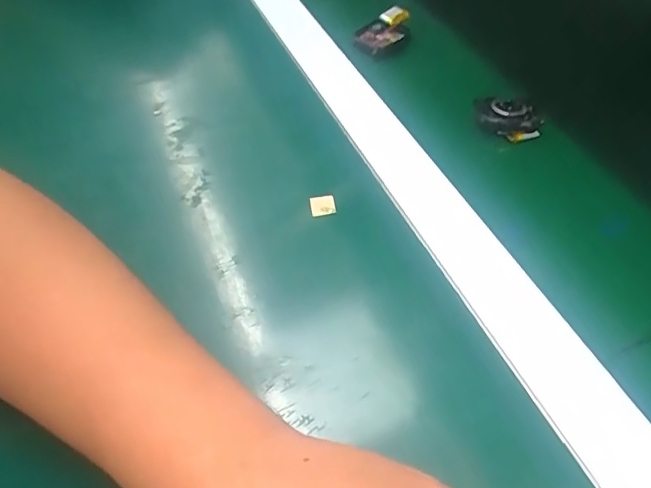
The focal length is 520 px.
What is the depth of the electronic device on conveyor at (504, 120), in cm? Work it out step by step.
Opposite edges: (475, 116), (543, 122)
Physical size ≈ 4.9 cm
Apparent size = sqrt((543 - 475)^2 + (122 - 116)^2) = 68 px
Depth = focal length * physical size / apparent size = 520 * 4.9 / 68 = 37.5 cm
